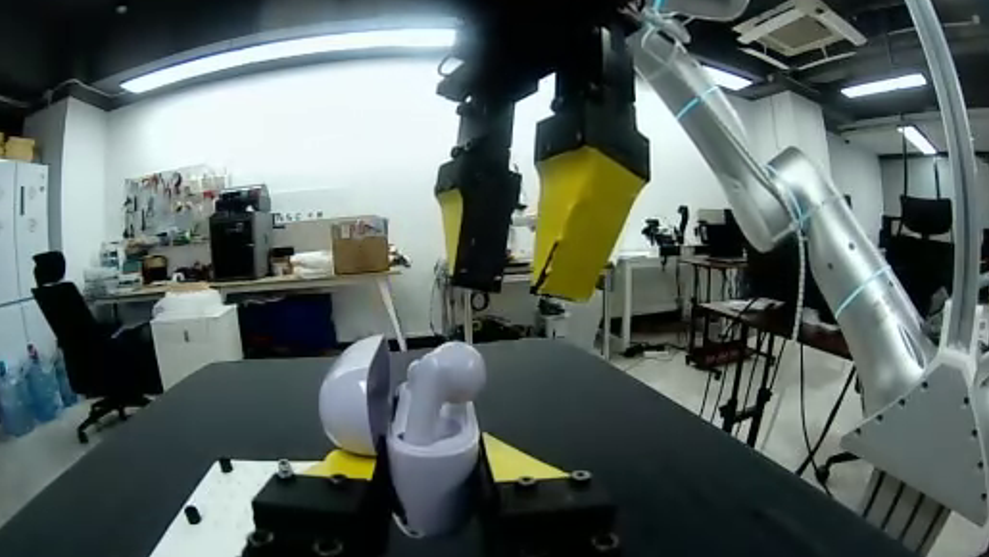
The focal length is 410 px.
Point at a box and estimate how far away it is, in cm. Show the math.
Pixel: (358, 239)
Opposite edges: (332, 247), (387, 243)
Size in pixels = √((387 − 332)² + (247 − 243)²) = 55 px
Actual size ≈ 34.0 cm
Depth = focal length × actual size / size in pixels = 410 × 34.0 / 55 = 253.5 cm
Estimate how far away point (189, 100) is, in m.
2.837
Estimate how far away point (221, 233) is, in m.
2.487
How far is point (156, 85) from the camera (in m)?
2.510
